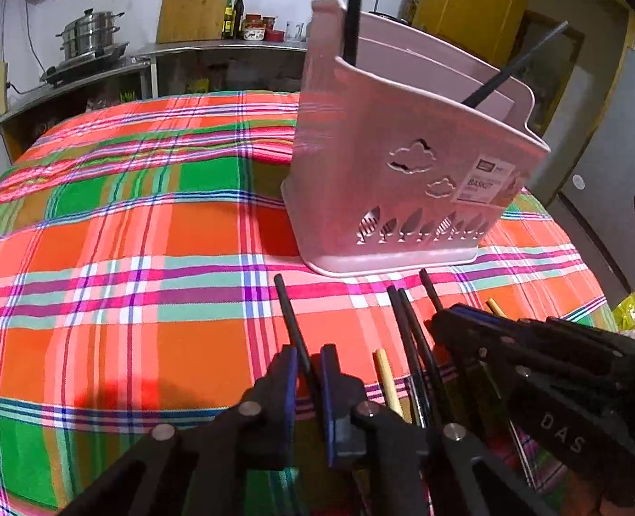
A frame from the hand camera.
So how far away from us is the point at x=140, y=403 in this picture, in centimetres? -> That's 9.1 centimetres.
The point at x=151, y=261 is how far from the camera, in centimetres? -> About 13.7 centimetres.
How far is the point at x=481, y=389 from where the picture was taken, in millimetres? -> Around 126 millimetres.
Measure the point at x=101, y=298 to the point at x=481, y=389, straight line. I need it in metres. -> Roughly 0.213 metres.
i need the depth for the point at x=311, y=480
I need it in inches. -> I'd estimate 3.5 inches.
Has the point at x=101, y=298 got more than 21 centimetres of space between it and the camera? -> No.
